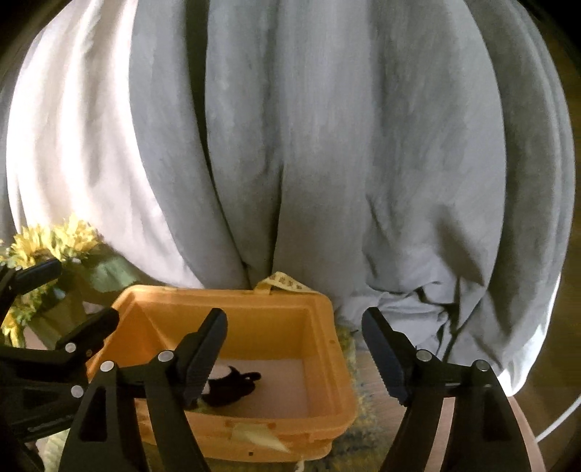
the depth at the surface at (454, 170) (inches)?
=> Roughly 7.7 in from the viewpoint.
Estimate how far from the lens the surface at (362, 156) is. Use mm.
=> 233 mm from the camera.
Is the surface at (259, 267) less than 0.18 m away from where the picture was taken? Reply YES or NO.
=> NO
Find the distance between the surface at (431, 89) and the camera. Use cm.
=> I'd estimate 17.0 cm.
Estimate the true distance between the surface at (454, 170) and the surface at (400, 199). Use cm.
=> Approximately 8.9 cm.
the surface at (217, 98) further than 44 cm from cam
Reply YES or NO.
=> NO
